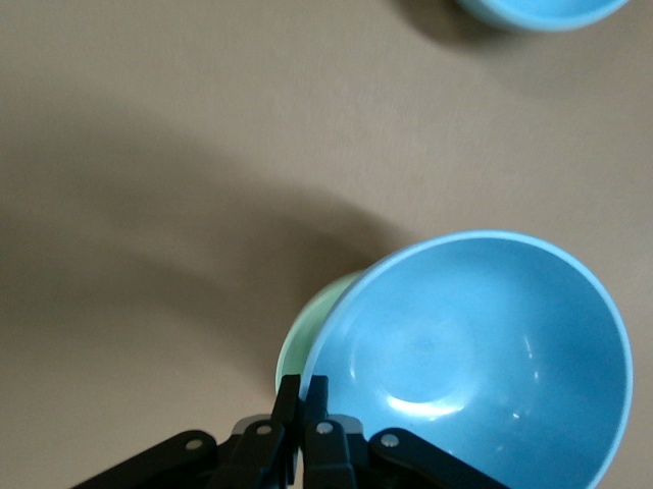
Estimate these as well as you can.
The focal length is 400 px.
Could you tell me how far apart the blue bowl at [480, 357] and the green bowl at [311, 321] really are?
0.098 m
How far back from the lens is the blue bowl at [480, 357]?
0.184 m
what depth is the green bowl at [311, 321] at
0.239 m
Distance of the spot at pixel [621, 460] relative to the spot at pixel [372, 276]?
0.381 m
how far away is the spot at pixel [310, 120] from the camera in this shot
0.247 m
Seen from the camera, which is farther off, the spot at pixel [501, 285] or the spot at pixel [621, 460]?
The spot at pixel [621, 460]
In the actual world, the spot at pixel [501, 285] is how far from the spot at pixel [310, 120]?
0.149 m
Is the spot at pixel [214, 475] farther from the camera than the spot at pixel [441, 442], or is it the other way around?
The spot at pixel [441, 442]
